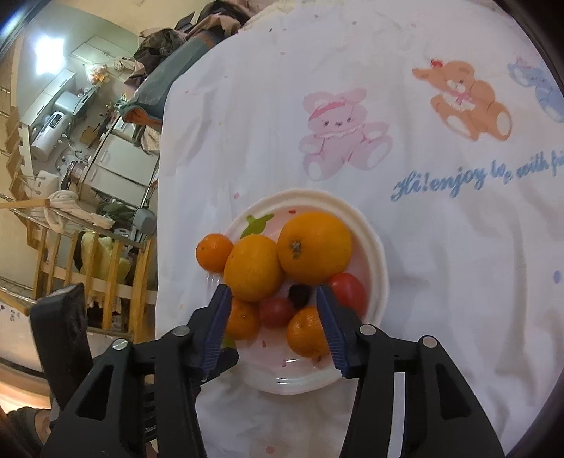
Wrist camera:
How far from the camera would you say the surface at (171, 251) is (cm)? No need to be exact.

Somewhere near 31cm.

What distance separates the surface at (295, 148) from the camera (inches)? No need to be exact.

Around 10in.

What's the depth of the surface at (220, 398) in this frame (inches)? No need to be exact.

Somewhere near 8in.

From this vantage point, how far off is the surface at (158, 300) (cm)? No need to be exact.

30cm, roughly.

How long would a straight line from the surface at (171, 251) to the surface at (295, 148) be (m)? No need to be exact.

0.23m

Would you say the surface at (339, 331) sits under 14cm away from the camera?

yes

